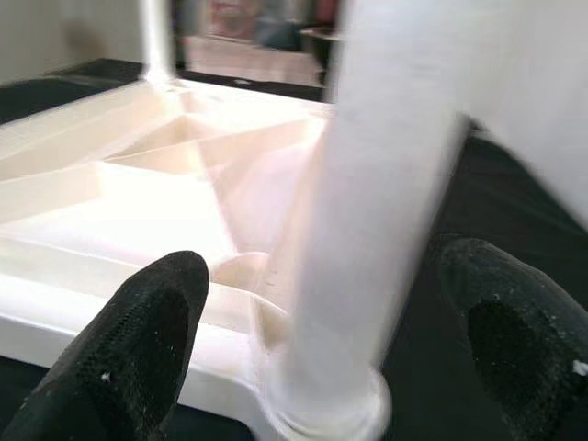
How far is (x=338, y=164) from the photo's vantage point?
4.22 inches

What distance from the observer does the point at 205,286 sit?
9.7 centimetres

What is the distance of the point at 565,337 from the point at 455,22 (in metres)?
0.069

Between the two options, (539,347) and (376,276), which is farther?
(376,276)

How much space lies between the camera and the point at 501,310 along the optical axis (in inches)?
2.85

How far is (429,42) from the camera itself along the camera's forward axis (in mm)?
87

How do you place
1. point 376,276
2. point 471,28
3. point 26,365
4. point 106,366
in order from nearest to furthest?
point 106,366 < point 471,28 < point 376,276 < point 26,365

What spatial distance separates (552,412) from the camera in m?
0.062

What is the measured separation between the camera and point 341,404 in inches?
5.97

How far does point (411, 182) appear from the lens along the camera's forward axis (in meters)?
0.104

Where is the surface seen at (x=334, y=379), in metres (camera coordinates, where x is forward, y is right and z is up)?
(0.144, 0.015, -0.063)

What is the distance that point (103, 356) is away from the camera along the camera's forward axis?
6.1cm

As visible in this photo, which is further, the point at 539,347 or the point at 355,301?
the point at 355,301

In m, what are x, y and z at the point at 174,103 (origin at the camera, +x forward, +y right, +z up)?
(0.471, -0.153, 0.143)

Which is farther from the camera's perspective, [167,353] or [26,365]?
[26,365]

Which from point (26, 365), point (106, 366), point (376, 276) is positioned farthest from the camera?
point (26, 365)

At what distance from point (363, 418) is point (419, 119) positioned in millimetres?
127

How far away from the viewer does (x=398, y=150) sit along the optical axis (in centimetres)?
10.0

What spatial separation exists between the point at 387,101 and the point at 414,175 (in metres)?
0.022

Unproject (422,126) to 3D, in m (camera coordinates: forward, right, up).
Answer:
(0.096, 0.033, 0.023)

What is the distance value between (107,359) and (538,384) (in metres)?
0.073

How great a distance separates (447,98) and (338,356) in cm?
9.5

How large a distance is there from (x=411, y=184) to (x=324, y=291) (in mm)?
46
